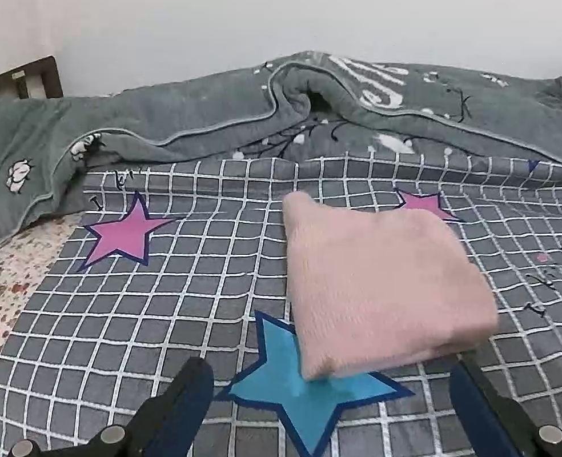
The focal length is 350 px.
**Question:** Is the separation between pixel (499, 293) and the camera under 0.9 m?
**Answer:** yes

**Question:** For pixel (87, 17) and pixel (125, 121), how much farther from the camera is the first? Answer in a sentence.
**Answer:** Relative to the camera, pixel (87, 17) is deeper than pixel (125, 121) by 0.219 m.

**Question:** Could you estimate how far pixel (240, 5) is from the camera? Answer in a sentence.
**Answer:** In camera coordinates, pixel (240, 5) has a depth of 0.822 m.

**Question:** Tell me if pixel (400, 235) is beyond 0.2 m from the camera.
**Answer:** yes

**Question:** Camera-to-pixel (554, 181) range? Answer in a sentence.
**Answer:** The camera sees pixel (554, 181) at a depth of 0.519 m.

